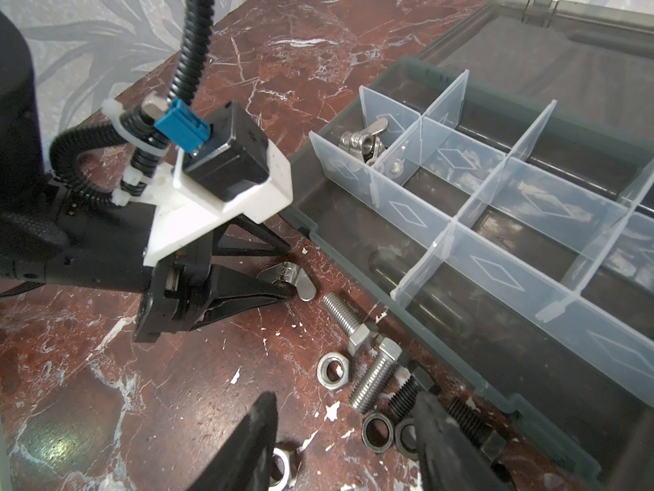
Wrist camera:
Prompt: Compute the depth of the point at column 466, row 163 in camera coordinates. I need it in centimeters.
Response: Maybe 21.8 cm.

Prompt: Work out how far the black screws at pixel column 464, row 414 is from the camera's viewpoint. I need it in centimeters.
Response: Approximately 16.4 cm.

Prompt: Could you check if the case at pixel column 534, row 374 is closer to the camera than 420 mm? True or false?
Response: true

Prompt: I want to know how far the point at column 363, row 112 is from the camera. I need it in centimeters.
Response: About 27.8 cm from the camera.

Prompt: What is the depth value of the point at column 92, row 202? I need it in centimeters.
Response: The point at column 92, row 202 sits about 15.9 cm away.

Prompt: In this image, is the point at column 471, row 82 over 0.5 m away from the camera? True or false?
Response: false

